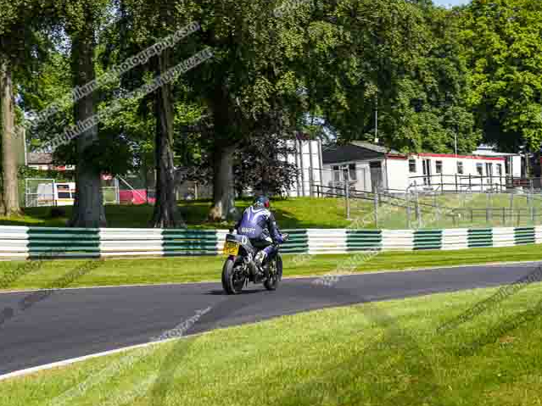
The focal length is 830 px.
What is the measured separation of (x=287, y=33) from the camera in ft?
86.5

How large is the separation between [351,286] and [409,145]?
2424 cm

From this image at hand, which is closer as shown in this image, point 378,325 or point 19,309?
point 378,325

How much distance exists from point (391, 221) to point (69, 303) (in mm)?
28344

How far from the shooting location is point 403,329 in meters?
7.88

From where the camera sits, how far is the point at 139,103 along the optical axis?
33.7 m

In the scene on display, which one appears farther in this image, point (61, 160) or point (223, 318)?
point (61, 160)

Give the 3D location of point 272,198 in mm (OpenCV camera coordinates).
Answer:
(95, -233, 45549)

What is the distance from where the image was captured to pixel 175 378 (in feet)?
21.2

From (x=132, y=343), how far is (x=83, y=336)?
924 mm

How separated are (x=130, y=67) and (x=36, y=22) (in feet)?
25.4

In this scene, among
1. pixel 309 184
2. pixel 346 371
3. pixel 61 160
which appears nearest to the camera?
pixel 346 371

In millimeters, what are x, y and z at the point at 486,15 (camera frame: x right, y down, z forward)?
(17284, -15043, 65866)

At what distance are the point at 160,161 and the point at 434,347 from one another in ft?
80.4

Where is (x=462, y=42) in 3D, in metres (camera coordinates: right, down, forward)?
(15.45, -12.93, 66.24)

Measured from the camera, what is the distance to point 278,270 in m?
15.3

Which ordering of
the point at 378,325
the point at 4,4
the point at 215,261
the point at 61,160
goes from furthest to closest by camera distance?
the point at 61,160, the point at 215,261, the point at 4,4, the point at 378,325

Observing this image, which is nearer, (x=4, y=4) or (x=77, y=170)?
(x=4, y=4)

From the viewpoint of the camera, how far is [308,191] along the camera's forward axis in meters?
54.0

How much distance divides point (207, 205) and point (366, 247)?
12426 millimetres

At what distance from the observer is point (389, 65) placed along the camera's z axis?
32928 mm

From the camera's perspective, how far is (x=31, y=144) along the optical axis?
61715 millimetres

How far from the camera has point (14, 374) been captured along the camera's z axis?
24.0 ft
